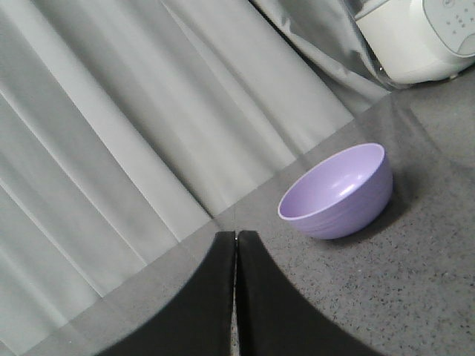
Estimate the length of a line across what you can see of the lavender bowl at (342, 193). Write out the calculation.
Real size: about 11.3 cm
Edge pixels: (292, 225), (389, 165)
Apparent size = sqrt((389 - 292)^2 + (225 - 165)^2) = 114 px
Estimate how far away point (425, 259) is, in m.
0.282
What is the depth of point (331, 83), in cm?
76.4
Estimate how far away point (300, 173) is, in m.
0.682
